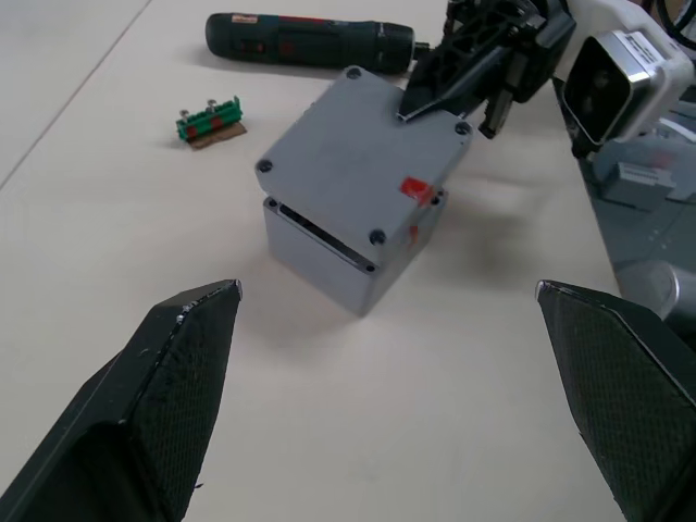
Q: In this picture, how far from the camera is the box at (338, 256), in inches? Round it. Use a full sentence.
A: The range from the camera to the box at (338, 256) is 8 in.
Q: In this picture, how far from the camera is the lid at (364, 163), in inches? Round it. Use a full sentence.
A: The range from the camera to the lid at (364, 163) is 8 in.
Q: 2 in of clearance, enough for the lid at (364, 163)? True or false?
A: false
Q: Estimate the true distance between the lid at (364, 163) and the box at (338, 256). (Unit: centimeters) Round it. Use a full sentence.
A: The direct distance between the lid at (364, 163) and the box at (338, 256) works out to 4 cm.
